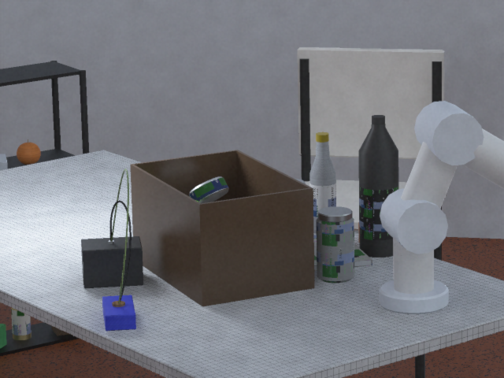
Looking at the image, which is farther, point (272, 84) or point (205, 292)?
point (272, 84)

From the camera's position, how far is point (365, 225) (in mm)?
4828

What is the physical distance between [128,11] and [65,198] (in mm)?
2110

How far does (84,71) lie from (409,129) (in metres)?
0.944

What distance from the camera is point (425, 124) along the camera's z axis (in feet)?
14.495

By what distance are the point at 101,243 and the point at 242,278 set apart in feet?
1.116

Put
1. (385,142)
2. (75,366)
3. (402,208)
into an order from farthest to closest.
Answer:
(75,366), (385,142), (402,208)

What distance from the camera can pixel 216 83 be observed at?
7.388 meters

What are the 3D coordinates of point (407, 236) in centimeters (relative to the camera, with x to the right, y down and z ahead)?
(31.4, 9.6, 440.8)

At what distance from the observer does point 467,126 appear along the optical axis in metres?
4.379

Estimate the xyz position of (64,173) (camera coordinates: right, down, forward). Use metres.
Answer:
(-0.482, -0.039, 5.608)

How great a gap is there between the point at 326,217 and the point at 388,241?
0.254 metres

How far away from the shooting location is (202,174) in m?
4.876

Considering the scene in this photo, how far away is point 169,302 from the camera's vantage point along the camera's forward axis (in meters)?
4.561

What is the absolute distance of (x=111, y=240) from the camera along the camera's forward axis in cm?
468.4

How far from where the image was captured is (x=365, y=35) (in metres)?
7.241

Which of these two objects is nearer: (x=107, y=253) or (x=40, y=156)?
(x=107, y=253)
